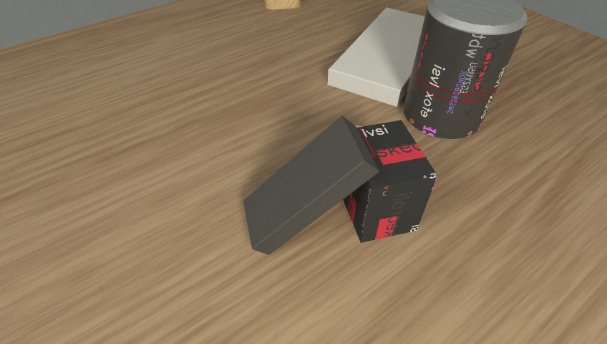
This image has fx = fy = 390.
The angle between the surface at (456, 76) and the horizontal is 90°.
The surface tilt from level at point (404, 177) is 0°.
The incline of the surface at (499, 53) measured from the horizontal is 90°.
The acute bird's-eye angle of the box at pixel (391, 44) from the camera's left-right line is 61°.
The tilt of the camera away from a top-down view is 43°.
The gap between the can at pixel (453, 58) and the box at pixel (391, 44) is 0.6 cm.
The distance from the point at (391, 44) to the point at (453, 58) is 15.0 cm.
